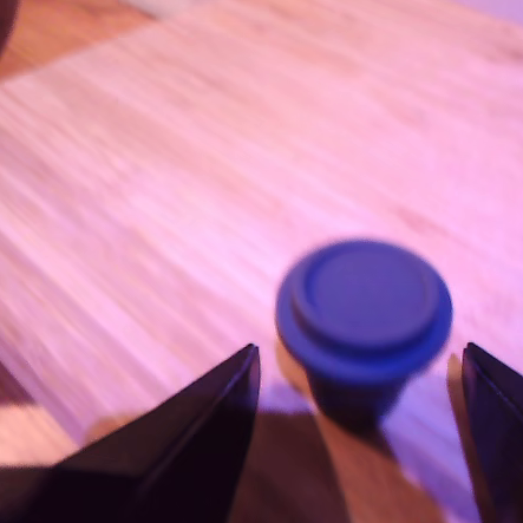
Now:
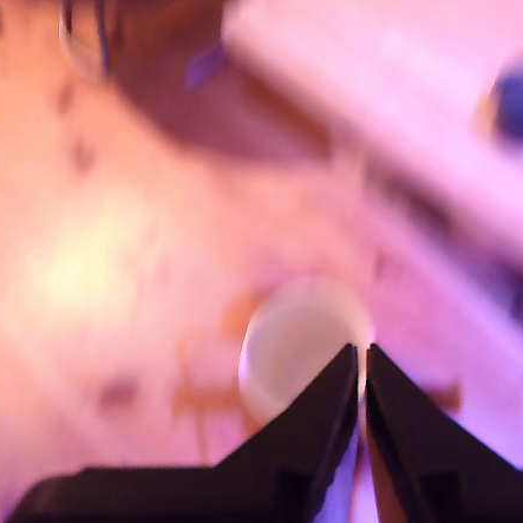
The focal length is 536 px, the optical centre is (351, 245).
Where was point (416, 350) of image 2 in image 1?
out of view
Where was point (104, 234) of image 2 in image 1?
out of view
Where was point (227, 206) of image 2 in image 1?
out of view
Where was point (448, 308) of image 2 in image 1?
out of view
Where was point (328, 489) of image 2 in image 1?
on the gripper
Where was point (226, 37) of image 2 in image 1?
out of view
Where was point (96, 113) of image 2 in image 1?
out of view
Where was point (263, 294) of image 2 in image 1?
out of view
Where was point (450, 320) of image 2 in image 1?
out of view
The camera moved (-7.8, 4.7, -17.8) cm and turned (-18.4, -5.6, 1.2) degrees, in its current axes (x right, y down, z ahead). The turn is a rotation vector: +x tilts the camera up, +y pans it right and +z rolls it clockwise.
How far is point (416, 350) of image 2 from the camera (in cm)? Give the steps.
Same point in image 1: out of view, so can't triangulate
Estimated depth ≈ 41.9 cm
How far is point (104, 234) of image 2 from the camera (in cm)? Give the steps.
Same point in image 1: out of view, so can't triangulate
Estimated depth ≈ 47.6 cm
